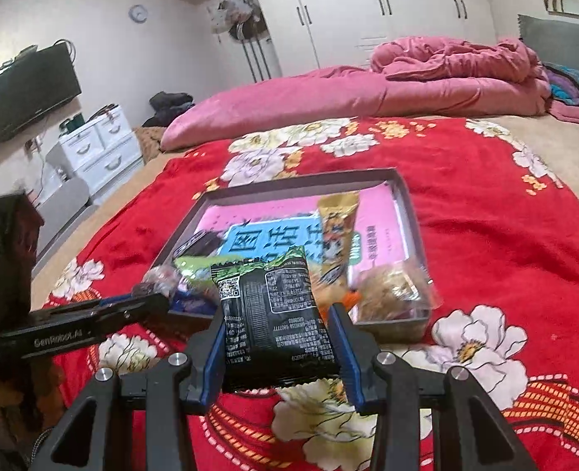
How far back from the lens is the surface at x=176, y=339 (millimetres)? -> 236
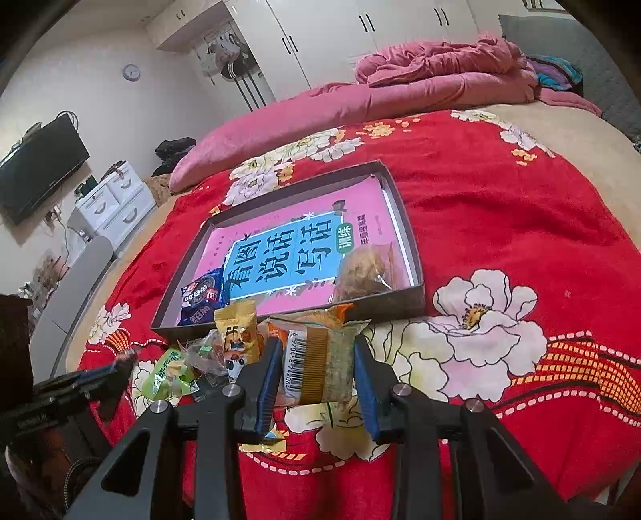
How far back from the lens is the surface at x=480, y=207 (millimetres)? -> 215
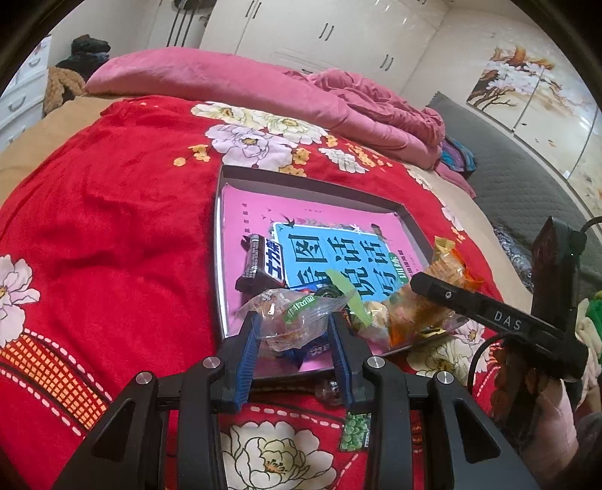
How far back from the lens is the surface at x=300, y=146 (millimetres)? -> 394
